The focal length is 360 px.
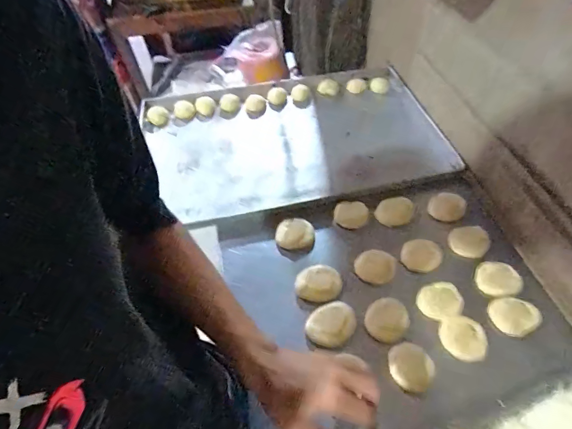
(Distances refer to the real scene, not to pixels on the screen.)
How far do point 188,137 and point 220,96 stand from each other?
0.572ft

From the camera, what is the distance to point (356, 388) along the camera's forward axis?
0.386 m

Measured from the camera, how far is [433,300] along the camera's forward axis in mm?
622

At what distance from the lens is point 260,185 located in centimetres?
82.9

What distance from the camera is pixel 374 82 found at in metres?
1.034

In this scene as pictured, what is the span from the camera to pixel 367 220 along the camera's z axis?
2.439ft

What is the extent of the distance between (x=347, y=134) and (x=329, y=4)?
0.435 m

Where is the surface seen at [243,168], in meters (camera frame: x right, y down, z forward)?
(-0.097, -0.107, 0.865)

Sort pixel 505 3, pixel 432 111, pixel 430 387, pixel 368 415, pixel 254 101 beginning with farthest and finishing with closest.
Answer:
1. pixel 254 101
2. pixel 432 111
3. pixel 505 3
4. pixel 430 387
5. pixel 368 415

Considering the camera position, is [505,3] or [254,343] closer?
[254,343]

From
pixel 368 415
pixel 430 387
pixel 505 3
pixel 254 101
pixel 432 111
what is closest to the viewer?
pixel 368 415

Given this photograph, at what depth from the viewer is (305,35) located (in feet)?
4.394

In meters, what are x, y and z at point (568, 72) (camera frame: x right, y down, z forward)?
(0.418, -0.211, 0.503)

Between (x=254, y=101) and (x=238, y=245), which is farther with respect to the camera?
(x=254, y=101)

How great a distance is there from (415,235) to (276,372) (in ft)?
1.434

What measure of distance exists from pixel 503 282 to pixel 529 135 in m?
0.271

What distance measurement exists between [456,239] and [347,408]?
0.441m

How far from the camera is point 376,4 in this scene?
1058 mm

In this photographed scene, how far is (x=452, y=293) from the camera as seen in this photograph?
0.616m

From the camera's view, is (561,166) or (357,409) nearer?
(357,409)

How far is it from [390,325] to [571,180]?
38.2cm

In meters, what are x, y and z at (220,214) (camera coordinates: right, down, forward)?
(-0.133, -0.001, 0.772)

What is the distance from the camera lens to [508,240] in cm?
71.1
